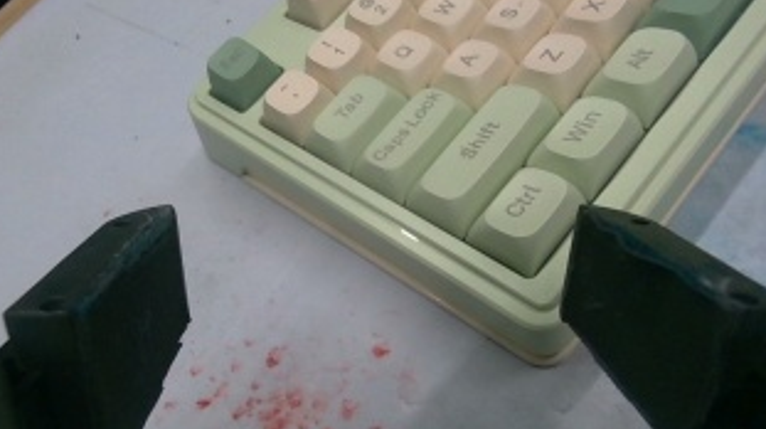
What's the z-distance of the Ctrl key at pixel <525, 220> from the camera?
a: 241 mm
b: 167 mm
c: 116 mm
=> c
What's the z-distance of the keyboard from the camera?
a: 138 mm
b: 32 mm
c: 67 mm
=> a
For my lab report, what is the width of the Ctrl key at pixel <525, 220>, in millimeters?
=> 22 mm
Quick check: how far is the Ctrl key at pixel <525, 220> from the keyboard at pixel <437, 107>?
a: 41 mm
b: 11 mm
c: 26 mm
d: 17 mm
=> a
